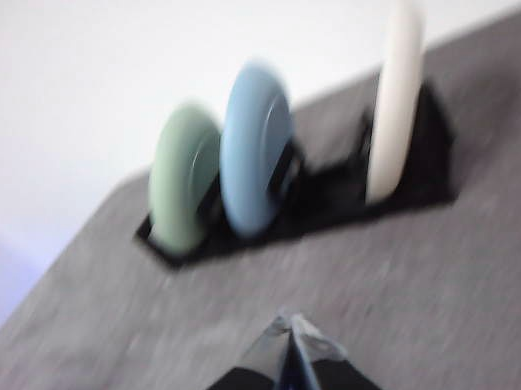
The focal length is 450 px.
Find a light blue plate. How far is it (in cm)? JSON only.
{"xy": [258, 125], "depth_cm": 44.7}
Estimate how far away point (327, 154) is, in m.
0.639
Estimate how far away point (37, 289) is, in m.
0.896
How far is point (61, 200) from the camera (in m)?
1.124
